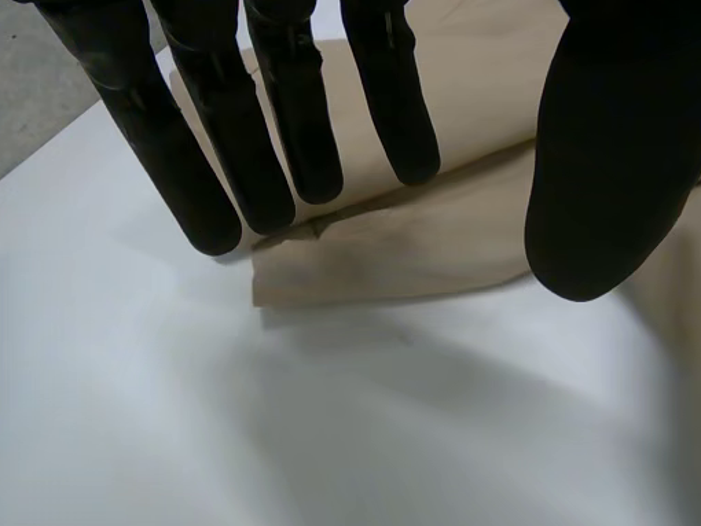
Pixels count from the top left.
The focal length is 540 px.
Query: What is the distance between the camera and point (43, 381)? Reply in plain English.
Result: From where the picture was taken, point (43, 381) is about 10.3 in away.
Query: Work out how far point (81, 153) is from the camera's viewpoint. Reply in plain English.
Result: Along the camera's viewing axis, point (81, 153) is 19.2 in out.
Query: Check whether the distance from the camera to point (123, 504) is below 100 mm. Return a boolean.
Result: false
